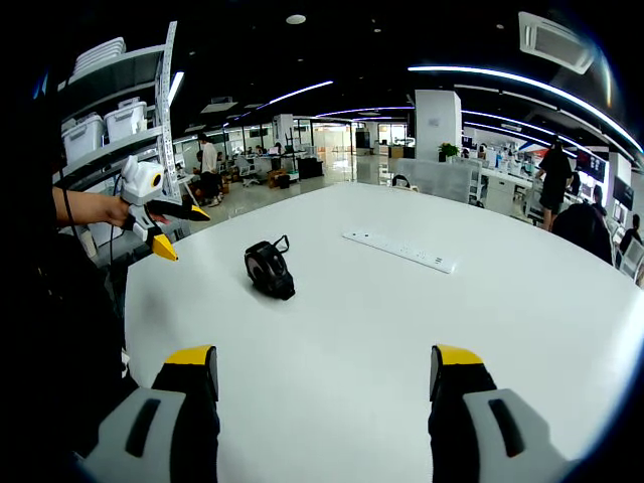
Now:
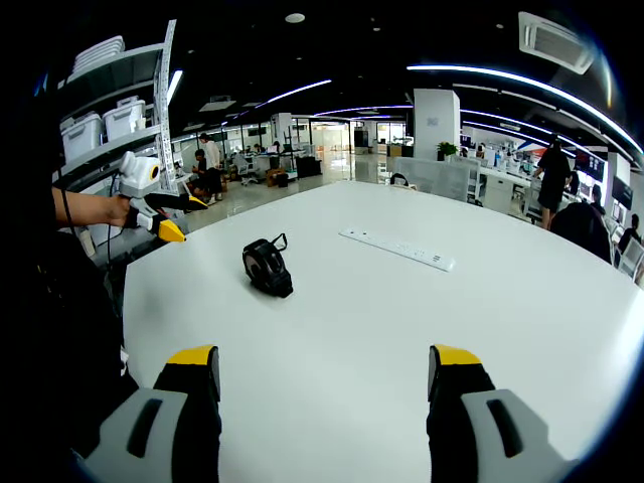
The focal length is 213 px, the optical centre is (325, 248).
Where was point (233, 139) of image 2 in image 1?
[235, 140]
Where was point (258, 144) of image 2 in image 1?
[259, 145]
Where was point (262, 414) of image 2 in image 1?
[264, 416]
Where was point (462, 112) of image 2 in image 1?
[463, 113]
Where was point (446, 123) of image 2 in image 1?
[447, 124]
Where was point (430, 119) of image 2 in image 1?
[431, 120]
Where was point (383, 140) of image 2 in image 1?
[385, 141]
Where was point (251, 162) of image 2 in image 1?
[252, 163]
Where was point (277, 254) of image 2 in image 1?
[279, 256]
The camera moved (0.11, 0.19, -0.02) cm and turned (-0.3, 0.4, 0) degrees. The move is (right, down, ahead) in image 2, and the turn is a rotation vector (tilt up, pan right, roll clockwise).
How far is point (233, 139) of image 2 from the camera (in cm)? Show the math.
In image 1: (235, 140)
Lens distortion: too large to triangulate
Estimated depth: about 529.5 cm
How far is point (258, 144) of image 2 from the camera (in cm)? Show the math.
In image 1: (259, 145)
Lens distortion: too large to triangulate
Estimated depth: about 537.0 cm
